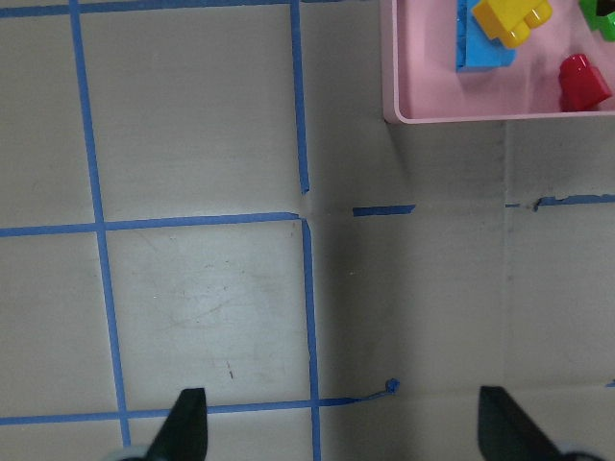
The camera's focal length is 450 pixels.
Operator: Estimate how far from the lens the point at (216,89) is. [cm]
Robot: 49.7
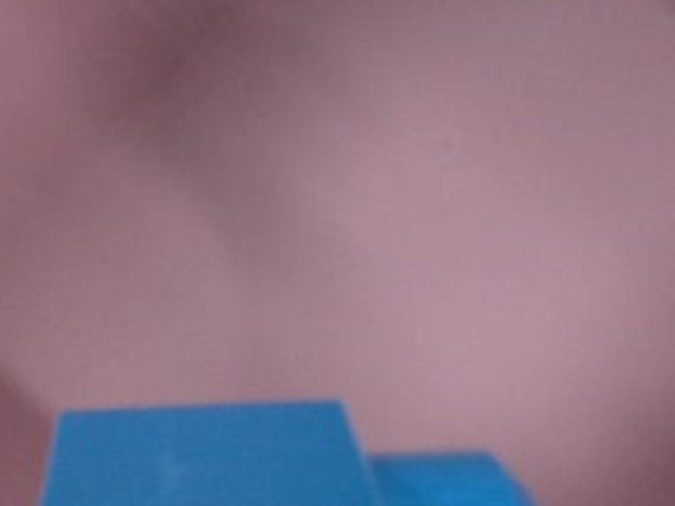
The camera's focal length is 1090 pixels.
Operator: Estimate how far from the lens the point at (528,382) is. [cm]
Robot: 28.9
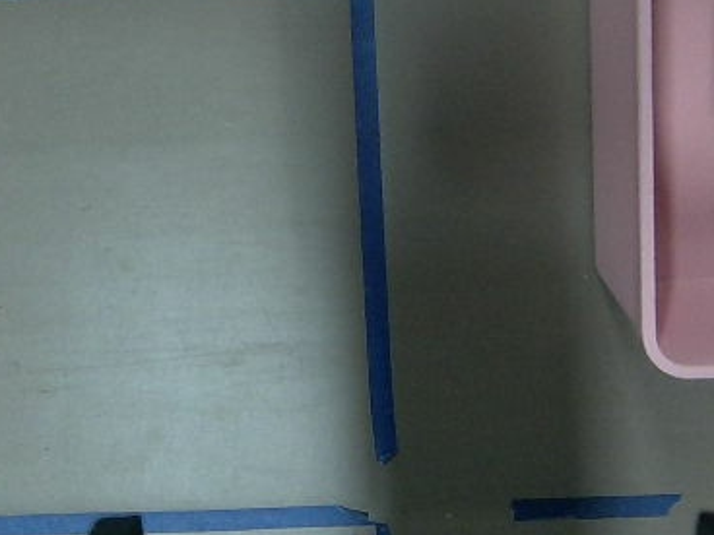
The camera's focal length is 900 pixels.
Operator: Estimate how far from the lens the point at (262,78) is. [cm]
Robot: 37.4
